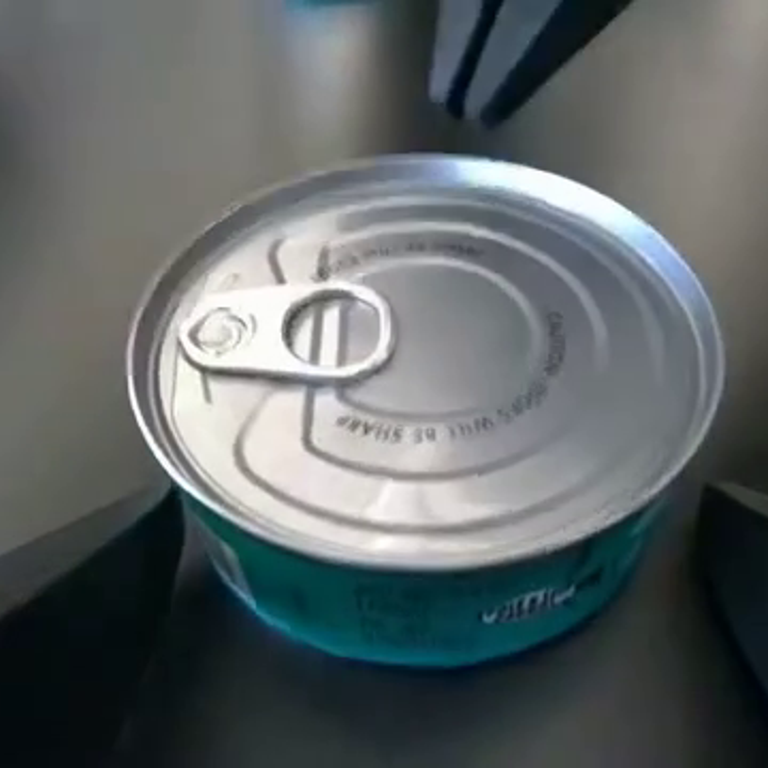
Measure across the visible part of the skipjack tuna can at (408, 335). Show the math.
Actual size: about 7.6 cm
Edge pixels: (320, 173), (567, 628)
Size in pixels = sqrt((567 - 320)^2 + (628 - 173)^2) = 518 px
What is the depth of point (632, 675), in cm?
9.7
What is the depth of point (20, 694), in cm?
6.7
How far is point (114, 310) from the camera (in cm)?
15.5
